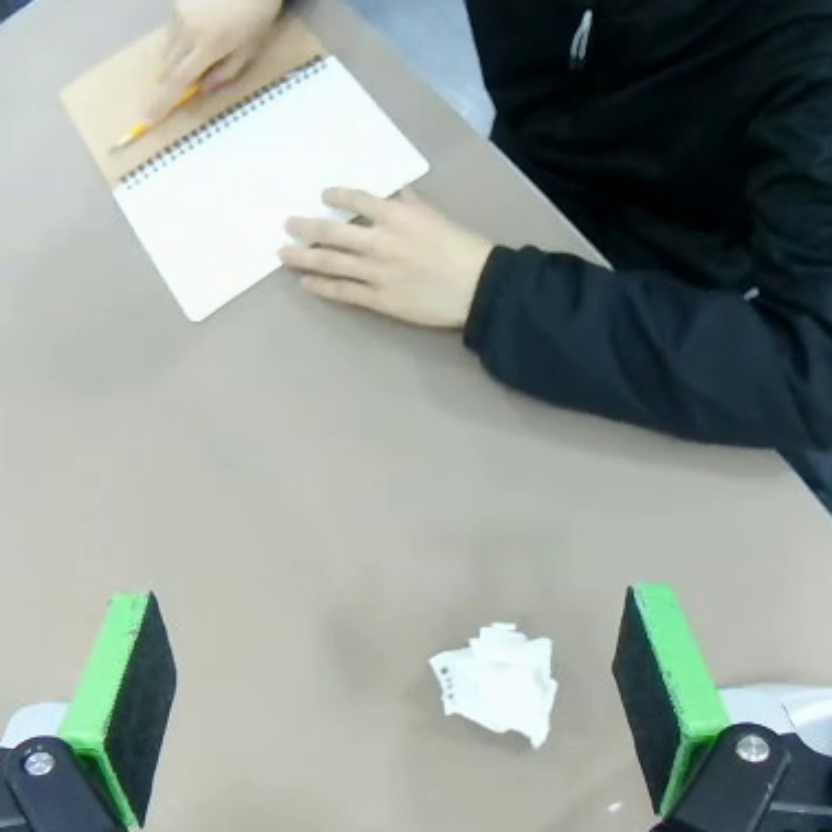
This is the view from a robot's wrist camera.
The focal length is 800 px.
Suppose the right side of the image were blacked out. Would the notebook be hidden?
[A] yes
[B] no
B

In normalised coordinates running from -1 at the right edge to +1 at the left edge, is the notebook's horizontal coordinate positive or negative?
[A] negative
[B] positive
B

